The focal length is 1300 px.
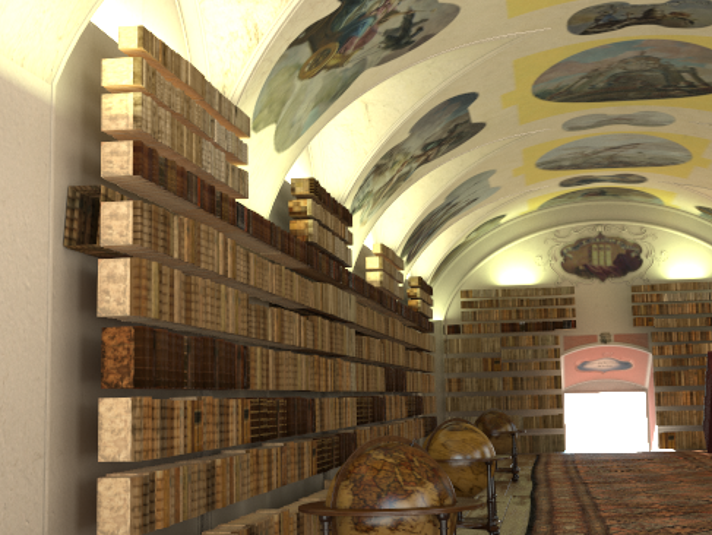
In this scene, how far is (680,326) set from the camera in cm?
3779

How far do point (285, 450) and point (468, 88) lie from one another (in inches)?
337

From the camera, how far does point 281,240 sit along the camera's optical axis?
1614 cm

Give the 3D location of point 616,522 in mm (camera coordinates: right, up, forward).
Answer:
(3388, -3307, 17026)

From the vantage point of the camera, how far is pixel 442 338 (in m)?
39.5

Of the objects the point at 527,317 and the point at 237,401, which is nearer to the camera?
the point at 237,401

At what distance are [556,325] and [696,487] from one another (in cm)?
1571

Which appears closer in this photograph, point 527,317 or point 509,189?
point 509,189

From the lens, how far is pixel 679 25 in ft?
67.1

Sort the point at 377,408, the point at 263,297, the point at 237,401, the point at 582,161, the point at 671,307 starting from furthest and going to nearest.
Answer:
1. the point at 671,307
2. the point at 582,161
3. the point at 377,408
4. the point at 263,297
5. the point at 237,401

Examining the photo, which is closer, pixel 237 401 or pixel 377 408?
pixel 237 401

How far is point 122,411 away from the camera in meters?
10.3

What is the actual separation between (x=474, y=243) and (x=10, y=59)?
101 ft

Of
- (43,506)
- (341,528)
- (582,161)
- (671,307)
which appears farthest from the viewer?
(671,307)

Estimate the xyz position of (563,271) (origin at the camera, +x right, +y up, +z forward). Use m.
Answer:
(6.30, -0.10, 39.22)

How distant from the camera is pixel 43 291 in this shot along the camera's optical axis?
988 cm

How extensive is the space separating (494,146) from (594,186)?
923 centimetres

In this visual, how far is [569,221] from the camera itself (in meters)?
39.3

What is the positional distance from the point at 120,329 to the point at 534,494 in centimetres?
1313

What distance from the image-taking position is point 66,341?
1058 cm

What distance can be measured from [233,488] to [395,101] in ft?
31.8

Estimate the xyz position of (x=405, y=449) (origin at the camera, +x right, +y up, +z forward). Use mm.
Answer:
(343, -1240, 8970)

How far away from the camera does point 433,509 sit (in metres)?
8.52
